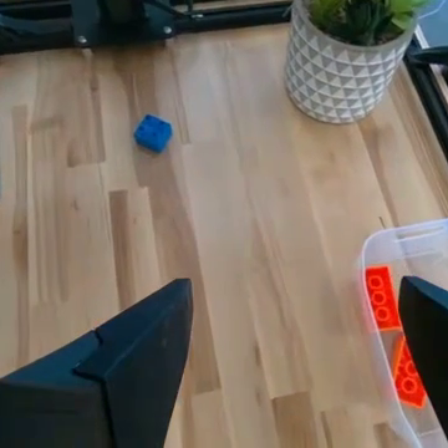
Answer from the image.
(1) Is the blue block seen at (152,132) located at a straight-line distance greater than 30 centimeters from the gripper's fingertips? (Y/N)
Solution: Y.
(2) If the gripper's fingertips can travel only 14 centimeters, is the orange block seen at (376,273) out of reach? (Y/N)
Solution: Y.
